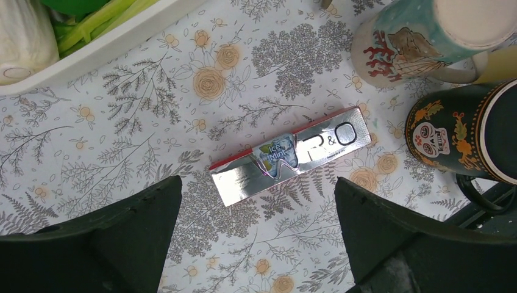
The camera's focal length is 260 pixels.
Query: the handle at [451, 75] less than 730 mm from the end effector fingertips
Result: yes
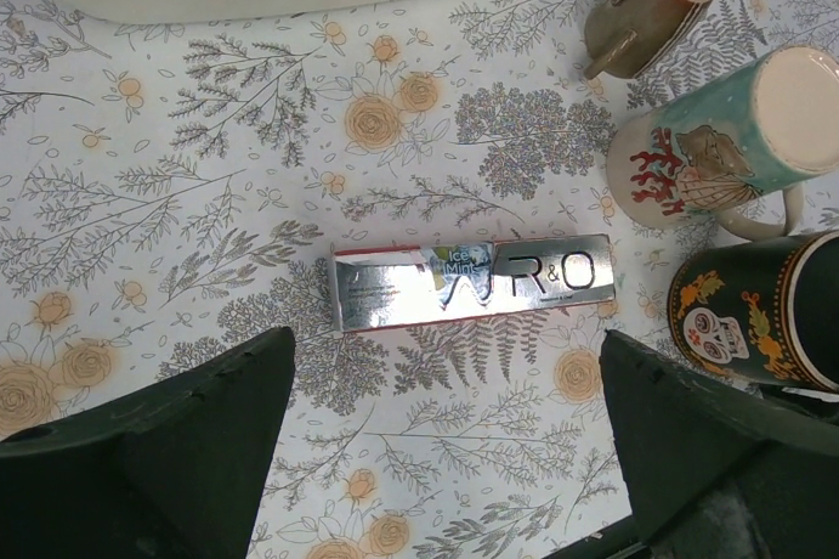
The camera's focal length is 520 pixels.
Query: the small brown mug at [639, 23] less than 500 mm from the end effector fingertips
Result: yes
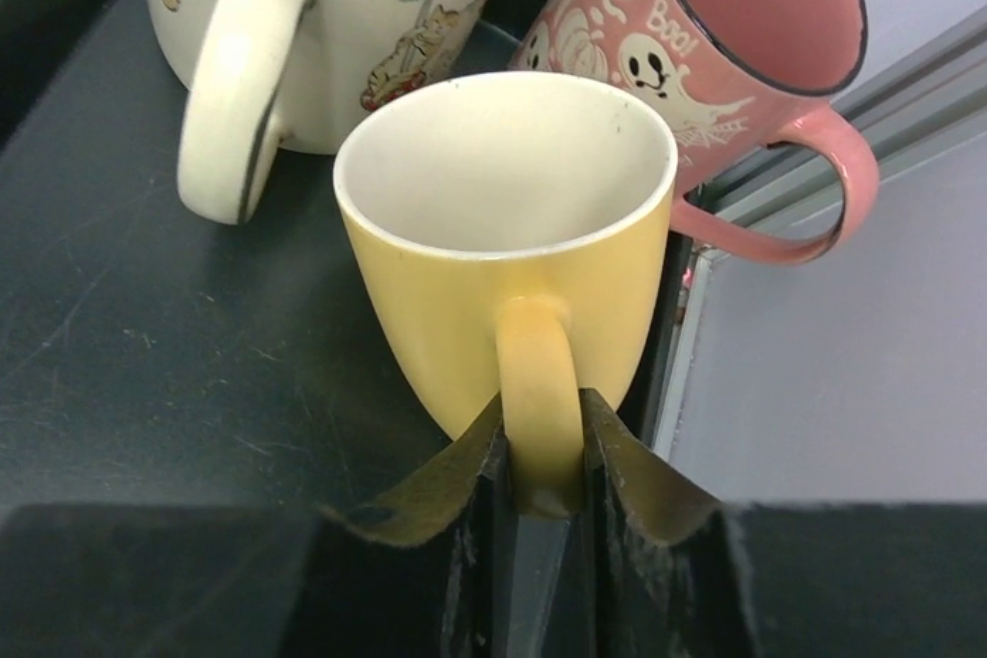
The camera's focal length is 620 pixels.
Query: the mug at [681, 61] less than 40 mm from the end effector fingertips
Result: no
